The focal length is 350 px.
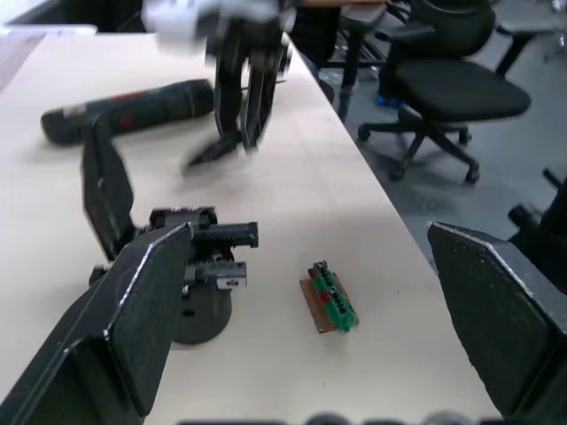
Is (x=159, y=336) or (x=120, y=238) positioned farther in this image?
(x=120, y=238)

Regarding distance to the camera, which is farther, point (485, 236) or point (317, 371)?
point (317, 371)

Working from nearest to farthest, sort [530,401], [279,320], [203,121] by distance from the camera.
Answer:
[530,401]
[279,320]
[203,121]

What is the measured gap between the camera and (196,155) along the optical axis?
323 millimetres

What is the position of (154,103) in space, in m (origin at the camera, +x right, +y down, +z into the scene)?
(-0.132, -0.111, 0.358)

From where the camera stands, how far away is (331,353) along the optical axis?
20.8 cm

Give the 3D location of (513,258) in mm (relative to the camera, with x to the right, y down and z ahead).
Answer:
(48, 10, 71)

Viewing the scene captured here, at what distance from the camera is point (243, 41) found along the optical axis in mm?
248

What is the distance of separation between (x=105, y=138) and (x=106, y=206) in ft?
0.099

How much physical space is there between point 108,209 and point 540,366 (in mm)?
158

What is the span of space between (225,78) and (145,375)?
253mm

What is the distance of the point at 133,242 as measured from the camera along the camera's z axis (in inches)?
3.12

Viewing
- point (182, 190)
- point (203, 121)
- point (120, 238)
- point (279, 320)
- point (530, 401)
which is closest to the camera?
point (530, 401)

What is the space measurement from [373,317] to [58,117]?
1.102 feet

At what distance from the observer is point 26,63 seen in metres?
0.500

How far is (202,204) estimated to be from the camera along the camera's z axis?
0.296 meters

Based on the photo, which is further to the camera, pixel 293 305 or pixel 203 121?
pixel 203 121

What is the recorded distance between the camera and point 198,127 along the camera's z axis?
382 mm

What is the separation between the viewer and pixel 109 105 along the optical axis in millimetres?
342

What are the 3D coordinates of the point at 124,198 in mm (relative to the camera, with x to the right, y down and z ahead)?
(-74, -6, 164)

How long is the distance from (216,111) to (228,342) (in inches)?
7.46

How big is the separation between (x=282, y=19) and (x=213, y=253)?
0.168 m

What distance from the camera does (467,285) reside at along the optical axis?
80 mm
